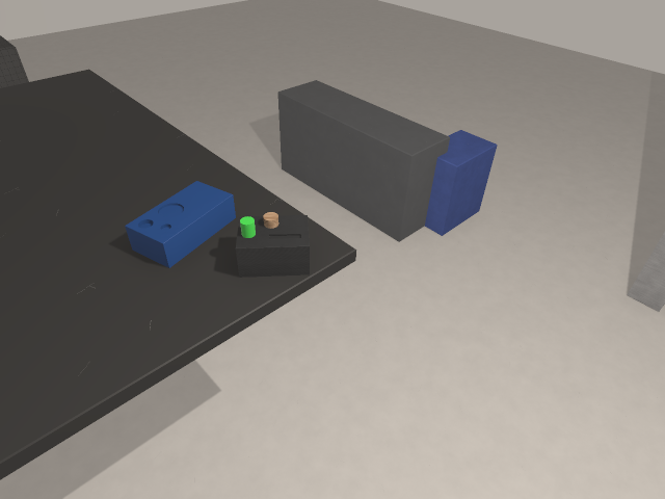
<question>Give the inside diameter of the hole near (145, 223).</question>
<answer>Roughly 1.0 inches</answer>
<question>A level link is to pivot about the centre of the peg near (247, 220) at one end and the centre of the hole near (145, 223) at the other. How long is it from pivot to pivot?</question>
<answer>Roughly 7.2 inches</answer>
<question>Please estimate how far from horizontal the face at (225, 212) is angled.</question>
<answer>Roughly 90 deg</answer>
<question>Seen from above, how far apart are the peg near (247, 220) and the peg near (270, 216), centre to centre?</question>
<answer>Roughly 1.8 inches</answer>
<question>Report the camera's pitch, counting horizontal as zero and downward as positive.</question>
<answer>Roughly 40 deg</answer>
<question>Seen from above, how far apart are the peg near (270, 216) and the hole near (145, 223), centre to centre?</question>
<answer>Roughly 8.5 inches</answer>
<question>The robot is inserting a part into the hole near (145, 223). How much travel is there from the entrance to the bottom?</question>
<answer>Roughly 0.3 inches</answer>
